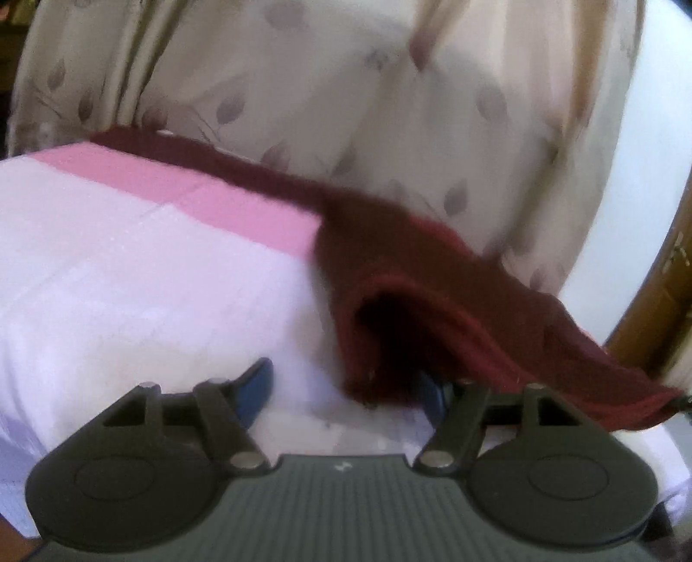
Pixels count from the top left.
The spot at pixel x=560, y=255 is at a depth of 68.3 cm.
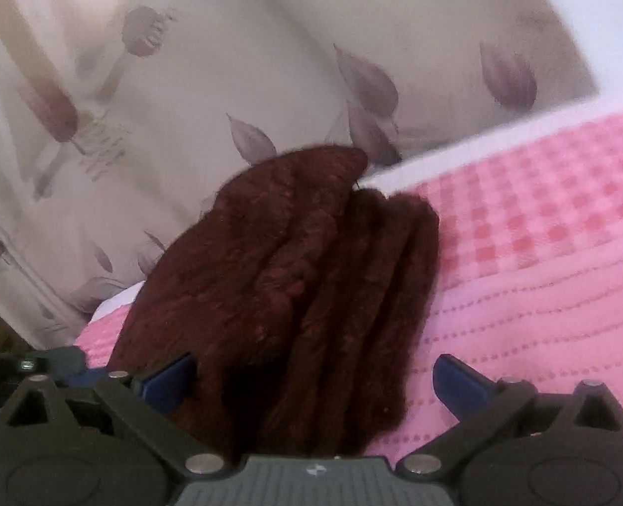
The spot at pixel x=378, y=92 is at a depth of 34.5 cm.
